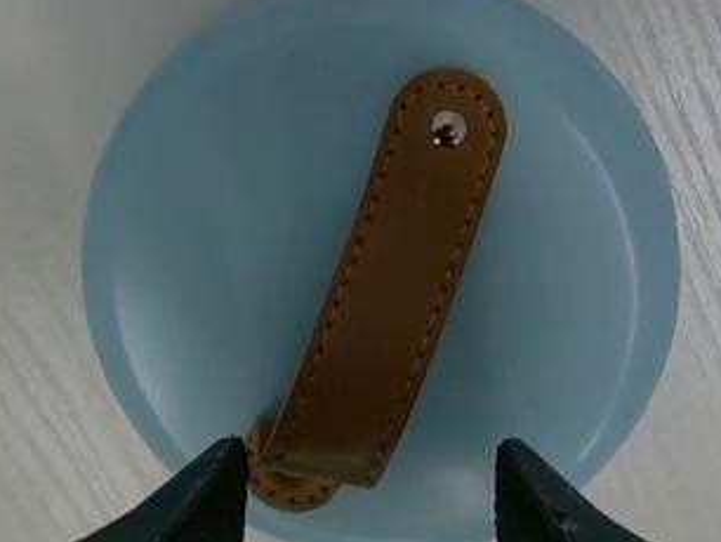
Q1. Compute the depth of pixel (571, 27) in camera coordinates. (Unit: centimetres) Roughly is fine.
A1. 16 cm

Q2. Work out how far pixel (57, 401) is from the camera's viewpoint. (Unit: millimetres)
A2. 193 mm

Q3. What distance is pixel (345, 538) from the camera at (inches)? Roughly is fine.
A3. 7 in

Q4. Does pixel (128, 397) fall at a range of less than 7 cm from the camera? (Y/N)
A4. N

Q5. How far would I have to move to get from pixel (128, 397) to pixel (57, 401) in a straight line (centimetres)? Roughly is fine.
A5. 3 cm

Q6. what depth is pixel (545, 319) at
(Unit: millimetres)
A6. 154 mm

